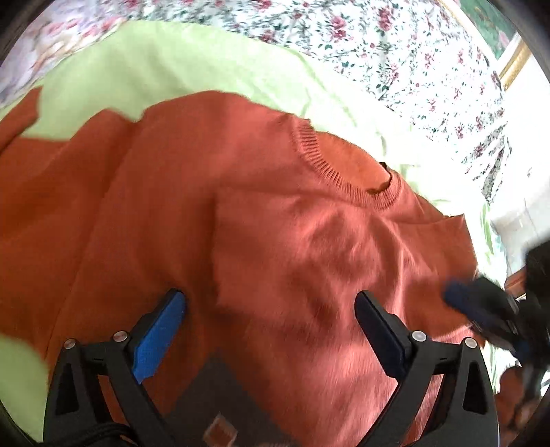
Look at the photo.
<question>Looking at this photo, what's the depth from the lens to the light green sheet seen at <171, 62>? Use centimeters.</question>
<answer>Approximately 19 centimeters.</answer>
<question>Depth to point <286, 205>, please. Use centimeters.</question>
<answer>Approximately 15 centimeters.</answer>
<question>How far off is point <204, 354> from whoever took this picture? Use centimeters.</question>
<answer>Approximately 10 centimeters.</answer>
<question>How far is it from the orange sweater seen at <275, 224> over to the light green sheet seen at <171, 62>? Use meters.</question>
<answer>Approximately 0.26 meters.</answer>
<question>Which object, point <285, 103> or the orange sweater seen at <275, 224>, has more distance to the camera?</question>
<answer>Point <285, 103>.</answer>
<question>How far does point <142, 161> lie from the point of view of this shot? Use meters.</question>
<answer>Approximately 0.12 meters.</answer>
